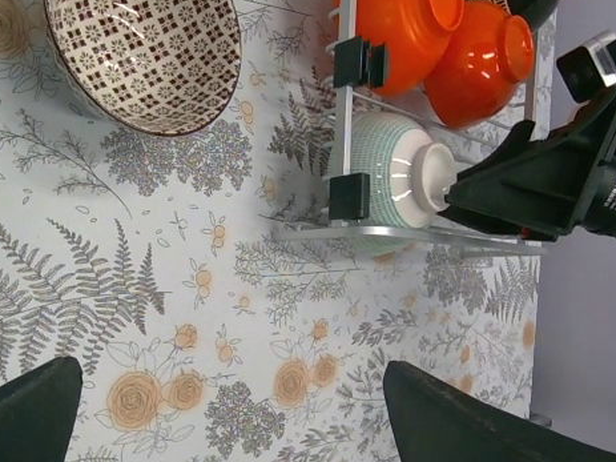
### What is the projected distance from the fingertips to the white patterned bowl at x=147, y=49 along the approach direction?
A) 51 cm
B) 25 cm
B

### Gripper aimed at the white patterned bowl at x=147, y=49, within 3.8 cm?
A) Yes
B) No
B

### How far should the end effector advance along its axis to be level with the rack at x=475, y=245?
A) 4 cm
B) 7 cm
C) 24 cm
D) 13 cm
C

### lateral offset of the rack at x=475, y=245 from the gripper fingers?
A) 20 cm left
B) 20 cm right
B

